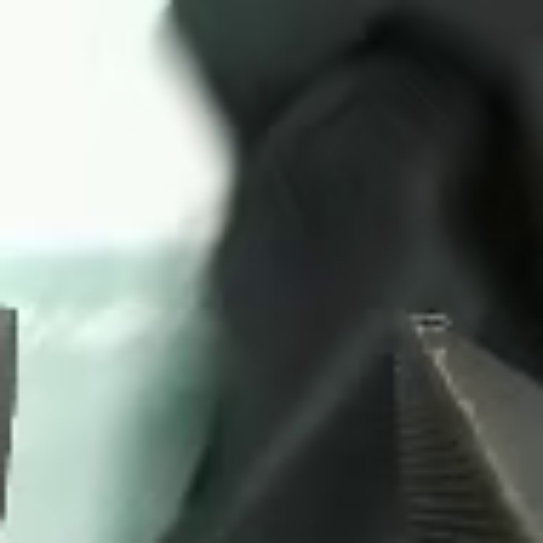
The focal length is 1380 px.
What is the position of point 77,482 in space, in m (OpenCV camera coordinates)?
(-0.044, 0.047, 0.312)

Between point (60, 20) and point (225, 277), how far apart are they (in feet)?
0.250

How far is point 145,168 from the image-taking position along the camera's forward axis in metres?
0.306

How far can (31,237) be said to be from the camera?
0.951 feet

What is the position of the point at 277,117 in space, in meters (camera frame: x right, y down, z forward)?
(0.001, -0.037, 0.326)

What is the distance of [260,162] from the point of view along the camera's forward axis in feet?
1.067

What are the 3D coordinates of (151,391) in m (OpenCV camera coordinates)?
(-0.028, 0.028, 0.321)

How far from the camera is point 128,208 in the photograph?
1.002 ft

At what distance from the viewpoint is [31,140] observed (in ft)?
0.934

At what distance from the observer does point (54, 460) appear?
306 millimetres

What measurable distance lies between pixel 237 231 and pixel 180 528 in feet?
0.237

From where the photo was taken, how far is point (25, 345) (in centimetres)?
29.5

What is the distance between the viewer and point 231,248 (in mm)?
325

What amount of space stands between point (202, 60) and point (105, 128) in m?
0.030

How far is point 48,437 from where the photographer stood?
11.95 inches
